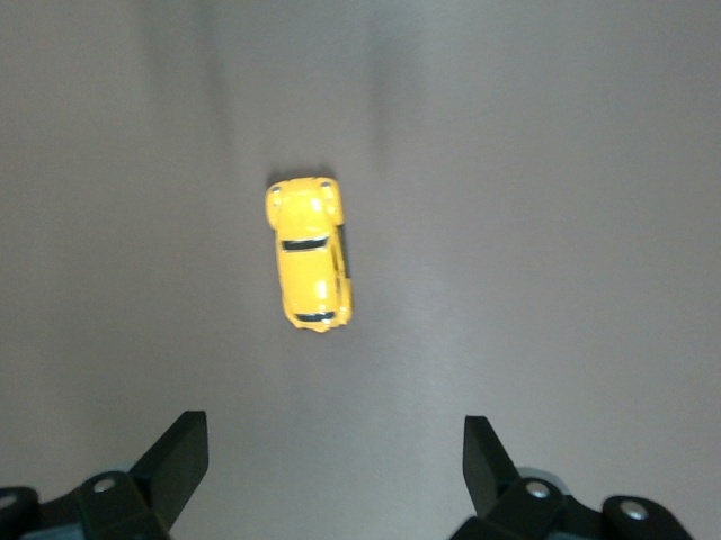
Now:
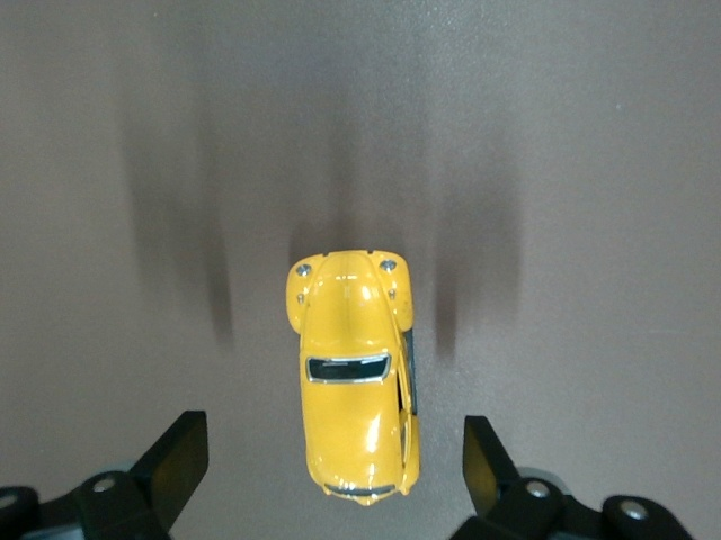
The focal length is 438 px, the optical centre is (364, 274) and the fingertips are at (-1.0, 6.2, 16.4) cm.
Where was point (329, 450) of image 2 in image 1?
[296, 293]
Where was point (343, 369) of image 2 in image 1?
[302, 244]
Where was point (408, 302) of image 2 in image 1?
[339, 206]
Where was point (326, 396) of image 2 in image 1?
[293, 259]
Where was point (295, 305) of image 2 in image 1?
[272, 211]
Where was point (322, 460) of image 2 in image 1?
[293, 300]
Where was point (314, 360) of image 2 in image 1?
[285, 241]
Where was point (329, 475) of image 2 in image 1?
[298, 309]
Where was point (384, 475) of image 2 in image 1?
[329, 303]
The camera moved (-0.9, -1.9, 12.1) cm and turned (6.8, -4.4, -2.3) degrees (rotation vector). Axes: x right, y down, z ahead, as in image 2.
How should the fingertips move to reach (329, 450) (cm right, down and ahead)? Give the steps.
Same point in image 1: (296, 293)
Lens distortion: small
With the camera's turn undone = (296, 293) rotated by (-6.8, 4.4, 2.3) degrees = (328, 343)
Parallax in y = 343 - 450 = -107 px
Pixels from centre = 343 - 274 = 69 px
Depth = (focal length * move down - pixels from centre * move ahead) / parallax = (438 * (-1.9) - 69 * 12.1) / (-107) = (-832.2 - 834.9) / (-107) = -1667.1 / (-107) = 15.6 cm
Right of the camera = (x - centre x) * depth / focal length = (329 - 364) * 15.6 / 438 = -1.2 cm
Down from the camera = (y - centre y) * depth / focal length = (450 - 274) * 15.6 / 438 = 6.3 cm
Offset = (right, down, depth) - fingertips = (-1.2, 6.3, 15.6) - (-1.0, 6.2, 16.4) = (-0.2, 0.1, -0.8) cm
Between the fingers? yes
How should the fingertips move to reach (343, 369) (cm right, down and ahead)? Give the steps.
Same point in image 1: (302, 244)
Lens distortion: small
With the camera's turn undone = (302, 244) rotated by (-6.8, 4.4, 2.3) degrees = (336, 294)
Parallax in y = 294 - 369 = -75 px
Pixels from centre = 294 - 274 = 20 px
Depth = (focal length * move down - pixels from centre * move ahead) / parallax = (438 * (-1.9) - 20 * 12.1) / (-75) = (-832.2 - 242) / (-75) = -1074.2 / (-75) = 14.3 cm
Right of the camera = (x - centre x) * depth / focal length = (343 - 364) * 14.3 / 438 = -0.7 cm
Down from the camera = (y - centre y) * depth / focal length = (369 - 274) * 14.3 / 438 = 3.1 cm
Offset = (right, down, depth) - fingertips = (-0.7, 3.1, 14.3) - (-1.0, 6.2, 16.4) = (0.3, -3.1, -2.1) cm
Between the fingers? no
